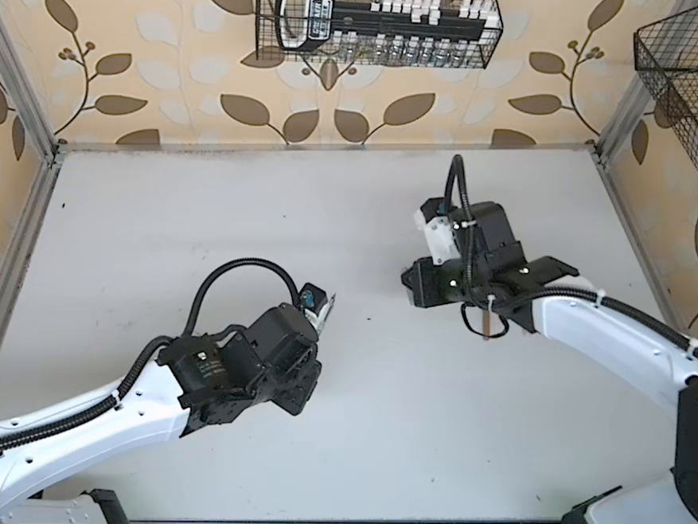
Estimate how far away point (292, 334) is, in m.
0.59
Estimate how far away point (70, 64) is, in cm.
110.9
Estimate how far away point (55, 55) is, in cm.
109.2
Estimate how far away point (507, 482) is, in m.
0.81
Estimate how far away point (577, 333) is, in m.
0.57
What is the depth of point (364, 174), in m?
0.75
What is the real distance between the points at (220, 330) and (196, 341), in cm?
4.6
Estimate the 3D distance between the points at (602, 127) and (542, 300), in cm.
76.8
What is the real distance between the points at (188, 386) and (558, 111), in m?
0.97
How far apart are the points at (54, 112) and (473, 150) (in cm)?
87.6
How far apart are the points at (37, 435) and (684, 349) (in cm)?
53.3
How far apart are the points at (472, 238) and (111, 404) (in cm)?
44.1
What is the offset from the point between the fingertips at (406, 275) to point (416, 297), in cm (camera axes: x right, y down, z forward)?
-0.7, 1.7, -10.8
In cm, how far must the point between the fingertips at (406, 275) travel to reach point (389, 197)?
13.3
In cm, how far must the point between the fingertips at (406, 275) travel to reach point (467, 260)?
19.2
